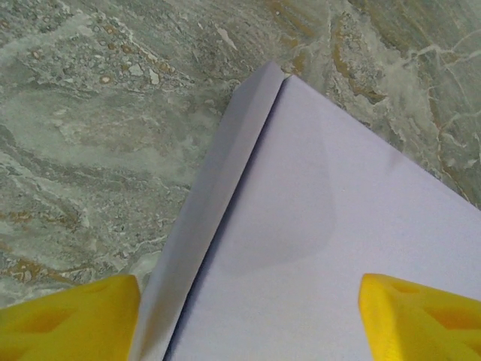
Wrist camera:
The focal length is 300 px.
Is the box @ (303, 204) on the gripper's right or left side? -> right
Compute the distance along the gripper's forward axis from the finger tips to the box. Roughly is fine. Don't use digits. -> two centimetres
